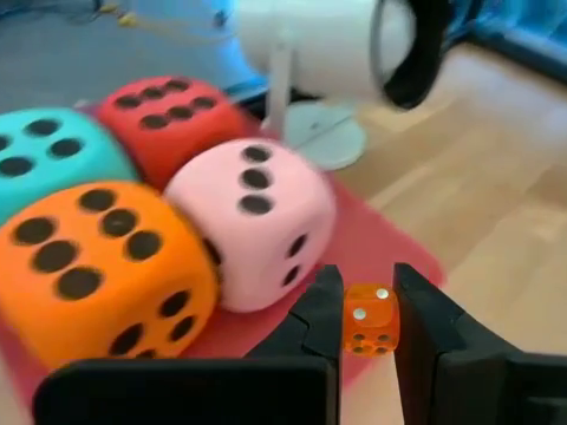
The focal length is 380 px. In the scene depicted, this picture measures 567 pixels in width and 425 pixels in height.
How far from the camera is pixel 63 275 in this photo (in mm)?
165

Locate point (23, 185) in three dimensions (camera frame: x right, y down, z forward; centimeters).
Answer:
(-12.7, -1.3, 19.9)

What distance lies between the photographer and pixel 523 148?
43.3cm

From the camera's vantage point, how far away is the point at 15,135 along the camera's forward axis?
0.742ft

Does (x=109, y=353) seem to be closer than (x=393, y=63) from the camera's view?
Yes

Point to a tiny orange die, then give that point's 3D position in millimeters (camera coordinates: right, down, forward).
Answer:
(370, 324), at (20, 25, 85)

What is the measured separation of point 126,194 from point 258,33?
0.173 meters

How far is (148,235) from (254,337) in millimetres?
97

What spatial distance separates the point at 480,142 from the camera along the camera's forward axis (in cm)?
43.1

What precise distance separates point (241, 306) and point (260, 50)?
0.658ft

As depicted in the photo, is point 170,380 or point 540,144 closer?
point 170,380

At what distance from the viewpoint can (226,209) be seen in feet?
0.667

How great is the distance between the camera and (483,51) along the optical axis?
643 mm

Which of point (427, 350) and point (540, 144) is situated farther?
point (540, 144)

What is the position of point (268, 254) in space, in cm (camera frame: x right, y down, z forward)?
(-0.7, 2.2, 20.2)

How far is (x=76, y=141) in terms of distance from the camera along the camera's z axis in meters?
0.227

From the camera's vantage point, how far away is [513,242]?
0.319 metres

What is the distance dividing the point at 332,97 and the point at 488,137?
24.9 cm
